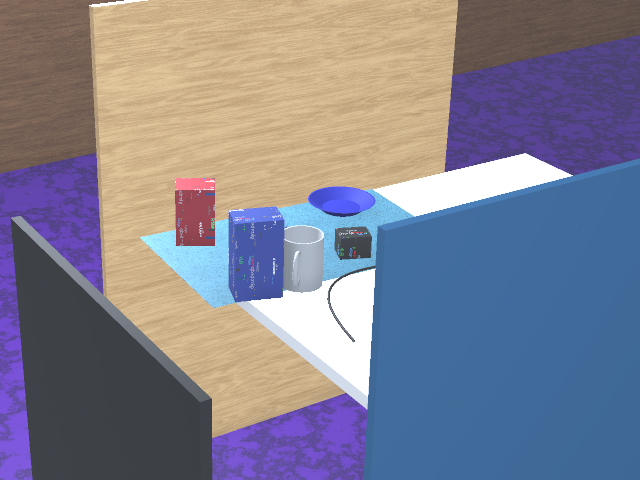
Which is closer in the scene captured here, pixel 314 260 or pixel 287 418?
pixel 314 260

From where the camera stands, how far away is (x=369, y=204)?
2.771 meters

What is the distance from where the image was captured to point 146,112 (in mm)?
2845

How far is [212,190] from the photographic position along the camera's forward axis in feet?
8.315

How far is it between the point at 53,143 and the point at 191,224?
2663 millimetres

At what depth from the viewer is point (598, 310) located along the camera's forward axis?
2.298 metres

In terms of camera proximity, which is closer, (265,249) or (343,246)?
(265,249)

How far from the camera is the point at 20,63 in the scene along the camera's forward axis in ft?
15.911

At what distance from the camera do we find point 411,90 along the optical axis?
3273 mm

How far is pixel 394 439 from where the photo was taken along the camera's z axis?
211.1 centimetres

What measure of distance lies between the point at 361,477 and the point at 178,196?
3.442ft

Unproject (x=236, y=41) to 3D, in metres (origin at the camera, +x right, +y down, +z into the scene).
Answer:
(-0.197, -0.468, 2.909)

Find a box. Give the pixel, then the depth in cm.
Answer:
[255, 253], 233.3 cm

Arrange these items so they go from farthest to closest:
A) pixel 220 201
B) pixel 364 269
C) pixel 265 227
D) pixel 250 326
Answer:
pixel 250 326 > pixel 220 201 > pixel 364 269 > pixel 265 227

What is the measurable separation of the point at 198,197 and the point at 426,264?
0.701 m

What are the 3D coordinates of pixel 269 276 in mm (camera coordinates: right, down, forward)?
(-97, 70, 2362)

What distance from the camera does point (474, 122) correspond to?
569.6 cm

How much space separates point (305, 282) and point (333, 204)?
16.90 inches
